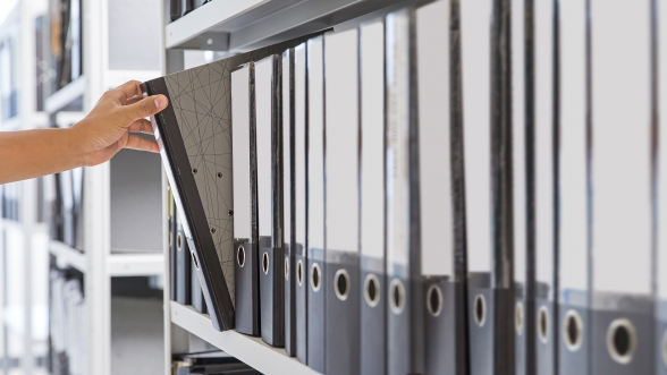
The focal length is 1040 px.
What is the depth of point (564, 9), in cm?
74.4
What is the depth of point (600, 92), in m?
0.725
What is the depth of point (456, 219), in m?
0.809
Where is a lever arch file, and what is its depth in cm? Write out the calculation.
Pixel: (301, 197)
Edge pixels: (298, 45), (303, 363)
Size in the image = √((303 - 298)² + (363 - 45)²) = 318 px
Real size ≈ 29.6 cm
Depth = focal length · real size / size in the image = 1040 · 29.6 / 318 = 96.8 cm
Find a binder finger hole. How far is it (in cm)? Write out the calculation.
Pixel: (622, 341)
Edge pixels: (621, 318), (624, 364)
Size in the image = √((624 - 621)² + (364 - 318)²) = 46 px
Real size ≈ 3.2 cm
Depth = focal length · real size / size in the image = 1040 · 3.2 / 46 = 72.3 cm
